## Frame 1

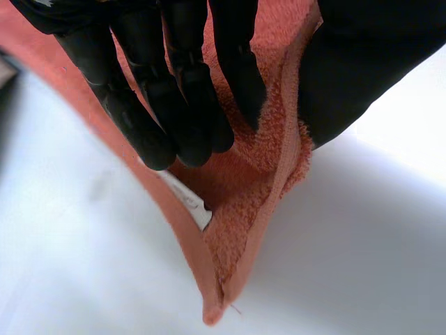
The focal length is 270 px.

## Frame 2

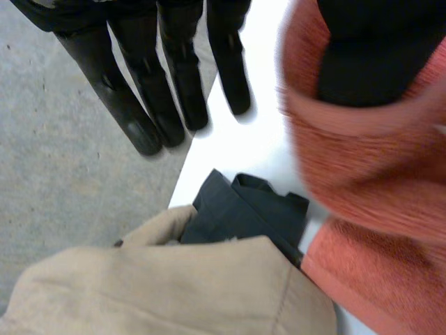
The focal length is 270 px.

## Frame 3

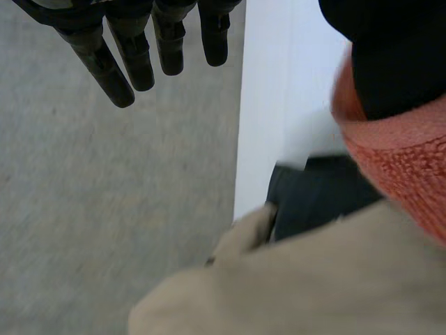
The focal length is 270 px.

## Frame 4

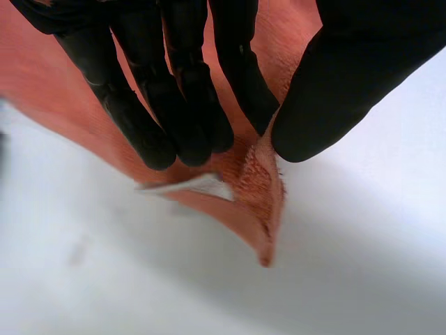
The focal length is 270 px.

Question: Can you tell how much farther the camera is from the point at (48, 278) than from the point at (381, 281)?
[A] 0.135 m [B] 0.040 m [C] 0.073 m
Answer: B

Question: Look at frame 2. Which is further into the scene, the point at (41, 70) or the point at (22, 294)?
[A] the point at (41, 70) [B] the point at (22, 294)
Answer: A

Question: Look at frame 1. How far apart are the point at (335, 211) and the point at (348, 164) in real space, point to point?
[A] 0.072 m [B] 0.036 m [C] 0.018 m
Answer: B

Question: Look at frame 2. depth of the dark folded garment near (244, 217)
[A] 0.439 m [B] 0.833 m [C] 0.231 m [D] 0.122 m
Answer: C

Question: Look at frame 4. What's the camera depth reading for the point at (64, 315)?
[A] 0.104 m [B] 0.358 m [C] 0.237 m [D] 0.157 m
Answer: C

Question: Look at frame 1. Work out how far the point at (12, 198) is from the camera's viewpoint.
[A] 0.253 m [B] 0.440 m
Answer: A

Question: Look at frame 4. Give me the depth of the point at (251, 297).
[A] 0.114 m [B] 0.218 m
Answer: B

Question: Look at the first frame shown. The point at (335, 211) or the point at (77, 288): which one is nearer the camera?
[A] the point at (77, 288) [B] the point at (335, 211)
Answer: B

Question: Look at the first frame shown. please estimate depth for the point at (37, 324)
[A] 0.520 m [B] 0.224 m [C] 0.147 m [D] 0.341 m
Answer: B

